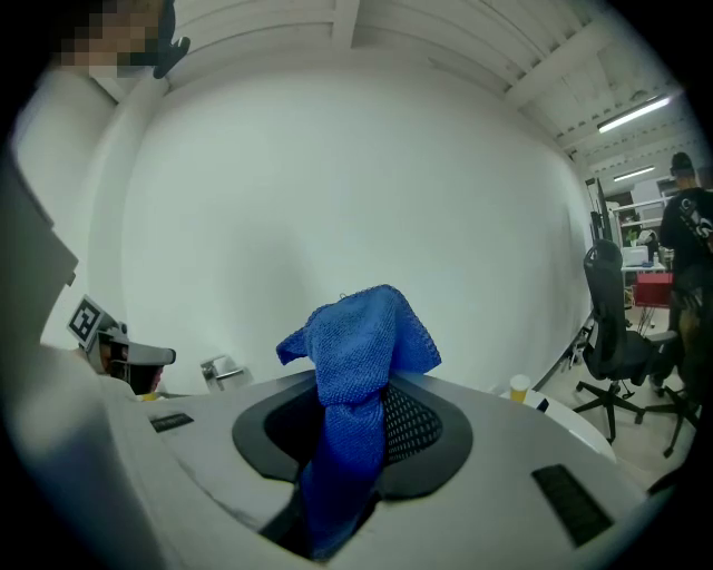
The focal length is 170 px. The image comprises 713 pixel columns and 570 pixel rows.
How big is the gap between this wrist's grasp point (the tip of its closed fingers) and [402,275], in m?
0.635

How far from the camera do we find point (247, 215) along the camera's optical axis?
0.605 m

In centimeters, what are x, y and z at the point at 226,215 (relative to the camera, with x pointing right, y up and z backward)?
(-55.5, 29.0, -58.5)

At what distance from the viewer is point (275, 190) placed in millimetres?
616

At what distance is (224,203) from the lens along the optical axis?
0.580 metres

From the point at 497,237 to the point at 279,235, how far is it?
1135 millimetres

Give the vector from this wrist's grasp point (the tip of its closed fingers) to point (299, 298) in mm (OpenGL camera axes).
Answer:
(-220, -8, -532)

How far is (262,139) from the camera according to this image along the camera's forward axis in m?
0.591

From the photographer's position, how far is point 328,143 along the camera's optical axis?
2.081ft

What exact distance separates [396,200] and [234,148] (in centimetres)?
81.8

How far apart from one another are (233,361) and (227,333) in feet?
0.397

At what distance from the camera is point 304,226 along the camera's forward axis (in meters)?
0.643

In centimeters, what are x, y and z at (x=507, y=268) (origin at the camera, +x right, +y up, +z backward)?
(90.5, 8.8, -82.0)

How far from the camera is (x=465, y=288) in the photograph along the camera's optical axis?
0.759 metres

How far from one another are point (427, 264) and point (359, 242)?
31.8 centimetres

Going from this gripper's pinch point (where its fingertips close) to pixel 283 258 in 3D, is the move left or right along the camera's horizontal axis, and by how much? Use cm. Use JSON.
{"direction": "left", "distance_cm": 28.4}

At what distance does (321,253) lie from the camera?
0.653 meters

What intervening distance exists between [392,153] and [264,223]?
2.172 feet

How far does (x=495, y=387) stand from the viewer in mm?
896

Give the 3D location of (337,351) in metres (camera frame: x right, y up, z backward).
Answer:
(-0.010, -0.033, -0.078)

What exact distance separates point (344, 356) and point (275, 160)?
0.862 meters

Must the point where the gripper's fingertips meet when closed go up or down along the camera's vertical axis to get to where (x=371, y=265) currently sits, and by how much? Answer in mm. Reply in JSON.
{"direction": "up", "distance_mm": 126}
